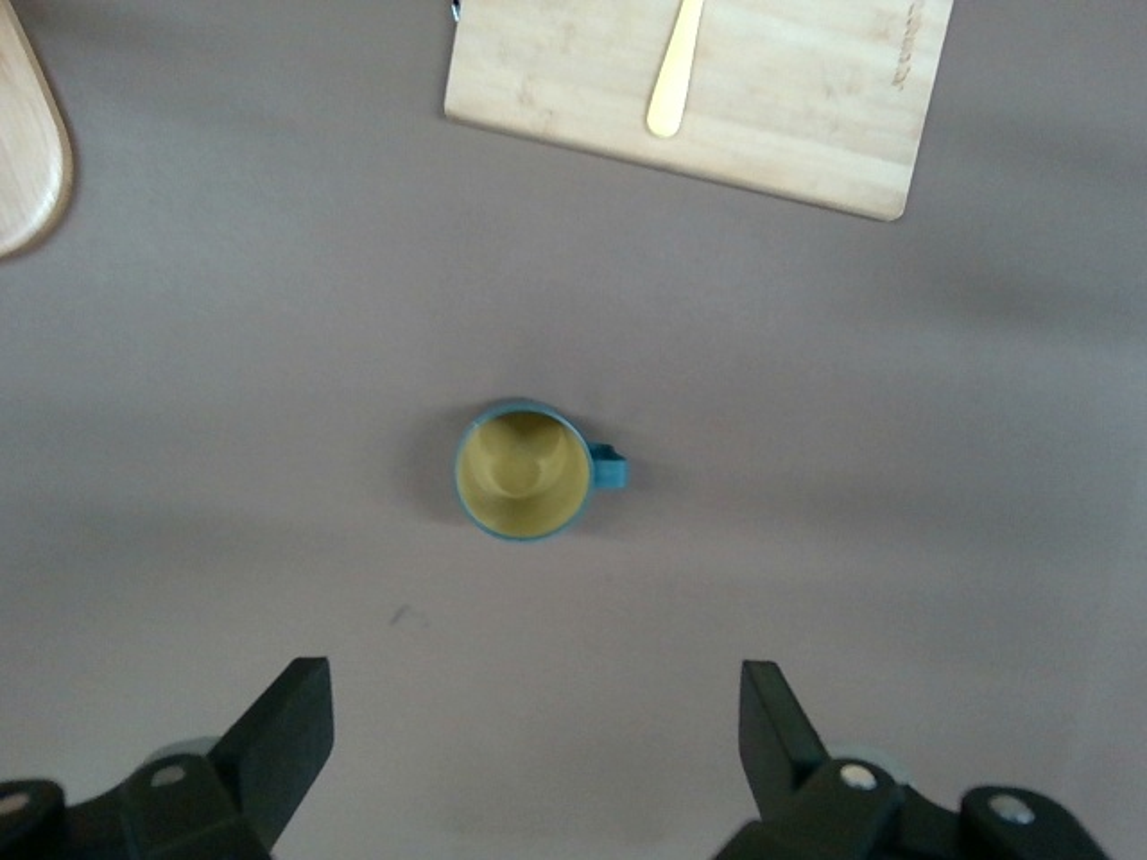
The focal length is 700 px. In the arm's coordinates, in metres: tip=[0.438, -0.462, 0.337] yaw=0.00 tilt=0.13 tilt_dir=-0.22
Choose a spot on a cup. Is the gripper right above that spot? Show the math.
Cup: at (527, 470)
Spot straight below the gripper: (507, 471)
Offset right in the image ≈ 0.015 m
Offset up in the image ≈ 0.001 m
Image right, in the arm's axes = (cos(yaw), sin(yaw)) = (cos(0.00), sin(0.00)) = (1.000, 0.000)
Image up, in the arm's axes = (-sin(yaw), cos(yaw)) = (0.000, 1.000)
Move = offset right * image right + offset up * image up = 0.015 * (1.000, 0.000) + 0.001 * (0.000, 1.000) = (0.015, 0.001) m
New position = tip + move = (0.438, -0.462) + (0.015, 0.001) = (0.453, -0.461) m
Length of the move = sqrt(0.015^2 + 0.001^2) = 0.015 m
Lined up (within 0.02 m)? 0.015 < 0.02, so yes
